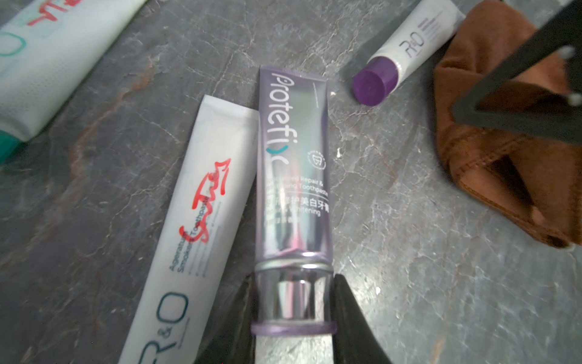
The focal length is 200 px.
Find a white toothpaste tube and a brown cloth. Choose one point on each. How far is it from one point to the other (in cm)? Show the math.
White toothpaste tube: pixel (219, 166), depth ≈ 12.3 cm
Brown cloth: pixel (518, 172), depth ≈ 16.0 cm
Offset in the image plane ≈ 22.2 cm
Depth offset = 16.0 - 12.3 = 3.7 cm
Straight-line distance = sqrt(offset in the image plane^2 + depth offset^2) = sqrt(22.2^2 + 3.7^2) = 22.5 cm
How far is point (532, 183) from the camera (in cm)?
14.8
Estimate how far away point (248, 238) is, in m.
0.130
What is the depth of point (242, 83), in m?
0.150
